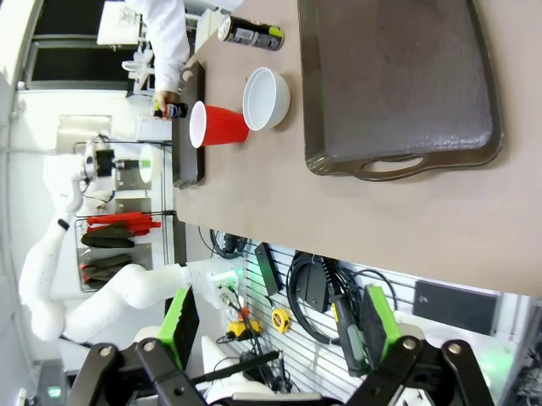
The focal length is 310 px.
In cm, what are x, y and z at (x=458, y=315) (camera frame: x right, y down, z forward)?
(28.6, 16.5, 40.2)

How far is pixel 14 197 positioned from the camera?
3317 millimetres

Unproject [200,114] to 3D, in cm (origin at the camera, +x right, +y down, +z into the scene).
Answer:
(-16.2, -20.6, 63.3)

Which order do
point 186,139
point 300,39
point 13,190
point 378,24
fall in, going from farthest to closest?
point 13,190 → point 186,139 → point 300,39 → point 378,24

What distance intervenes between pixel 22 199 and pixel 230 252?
424.1 centimetres

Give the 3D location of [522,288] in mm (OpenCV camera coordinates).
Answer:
(241, 76, 223)

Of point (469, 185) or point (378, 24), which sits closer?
point (469, 185)

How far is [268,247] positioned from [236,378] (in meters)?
0.506

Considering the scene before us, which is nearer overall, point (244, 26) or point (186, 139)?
point (244, 26)

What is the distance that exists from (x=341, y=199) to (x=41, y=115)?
496.0 cm

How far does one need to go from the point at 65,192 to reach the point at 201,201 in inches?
16.63

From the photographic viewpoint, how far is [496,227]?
24.9 centimetres

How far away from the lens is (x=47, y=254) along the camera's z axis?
728 mm

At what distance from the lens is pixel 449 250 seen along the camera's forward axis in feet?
0.973

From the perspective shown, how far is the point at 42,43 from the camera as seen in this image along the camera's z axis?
11.735ft

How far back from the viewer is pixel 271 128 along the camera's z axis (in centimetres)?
57.5

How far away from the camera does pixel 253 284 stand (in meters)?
0.965

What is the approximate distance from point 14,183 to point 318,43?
4.804 m

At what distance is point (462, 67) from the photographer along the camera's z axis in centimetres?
25.7

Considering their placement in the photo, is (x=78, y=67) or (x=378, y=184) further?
(x=78, y=67)

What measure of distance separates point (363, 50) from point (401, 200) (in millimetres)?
209

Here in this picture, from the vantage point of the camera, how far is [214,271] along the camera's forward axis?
1.007 metres

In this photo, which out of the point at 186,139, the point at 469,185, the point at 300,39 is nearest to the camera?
the point at 469,185
